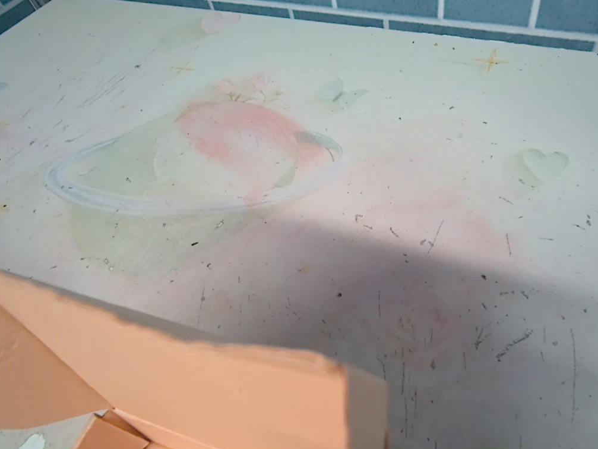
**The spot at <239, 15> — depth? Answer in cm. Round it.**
55 cm.

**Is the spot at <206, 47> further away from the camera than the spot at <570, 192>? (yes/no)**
Yes.

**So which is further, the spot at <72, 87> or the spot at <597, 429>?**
The spot at <72, 87>.

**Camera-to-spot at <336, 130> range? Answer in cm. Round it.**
37 cm.

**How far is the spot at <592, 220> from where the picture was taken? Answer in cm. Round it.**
25 cm.

